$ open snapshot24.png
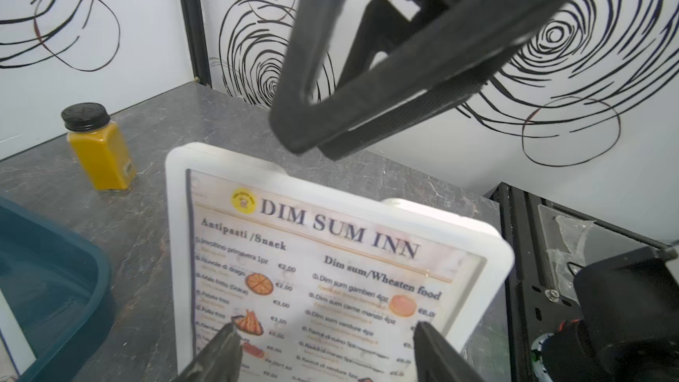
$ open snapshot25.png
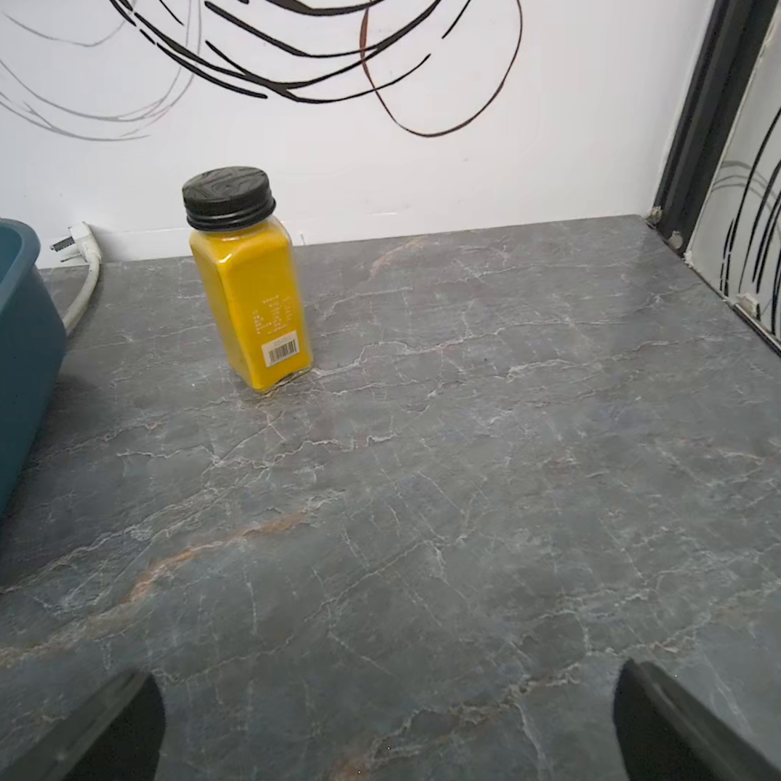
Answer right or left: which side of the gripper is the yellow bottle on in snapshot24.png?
left
